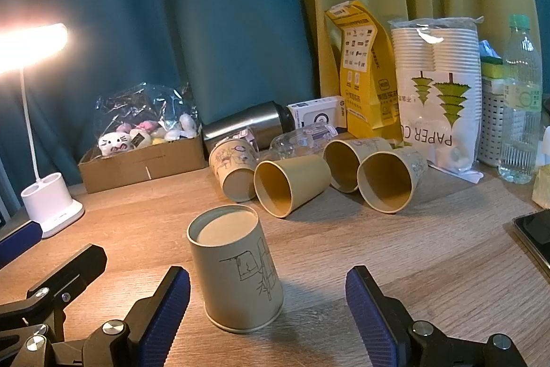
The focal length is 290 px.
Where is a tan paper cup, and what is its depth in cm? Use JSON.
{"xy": [234, 269], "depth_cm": 19.6}
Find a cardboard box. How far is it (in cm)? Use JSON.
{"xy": [143, 163], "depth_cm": 52.2}
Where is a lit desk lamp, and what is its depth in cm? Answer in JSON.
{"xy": [52, 209], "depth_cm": 41.8}
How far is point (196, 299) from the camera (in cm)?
25.8
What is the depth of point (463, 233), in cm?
26.6
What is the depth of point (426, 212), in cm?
31.7
